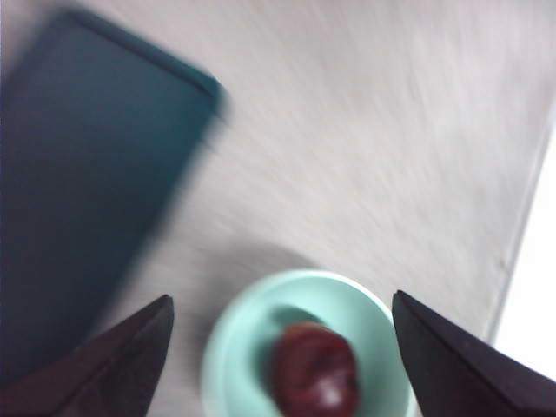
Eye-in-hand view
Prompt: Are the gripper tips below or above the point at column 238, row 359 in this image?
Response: Above.

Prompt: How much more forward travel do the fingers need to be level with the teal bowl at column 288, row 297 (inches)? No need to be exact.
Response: Around 5 in.

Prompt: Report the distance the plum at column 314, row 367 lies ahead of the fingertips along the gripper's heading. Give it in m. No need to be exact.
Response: Around 0.07 m.

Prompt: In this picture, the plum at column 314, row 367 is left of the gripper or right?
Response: Right.

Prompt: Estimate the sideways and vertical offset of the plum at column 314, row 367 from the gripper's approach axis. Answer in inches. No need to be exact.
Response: Right: 1 in; down: 4 in.

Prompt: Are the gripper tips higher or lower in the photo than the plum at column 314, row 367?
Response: Higher.

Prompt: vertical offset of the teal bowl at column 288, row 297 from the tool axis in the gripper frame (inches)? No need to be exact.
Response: Down: 3 in.

